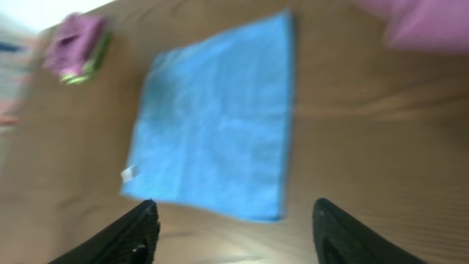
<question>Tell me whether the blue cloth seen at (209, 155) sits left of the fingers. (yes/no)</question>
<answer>yes</answer>
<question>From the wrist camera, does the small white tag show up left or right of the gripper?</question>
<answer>Confirmed: left.</answer>
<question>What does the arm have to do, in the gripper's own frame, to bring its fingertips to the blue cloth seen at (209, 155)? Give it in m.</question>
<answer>Go 0.04 metres to the left, 0.11 metres down and 0.24 metres forward.</answer>
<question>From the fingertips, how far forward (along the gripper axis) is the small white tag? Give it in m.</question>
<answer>Roughly 0.30 metres.</answer>
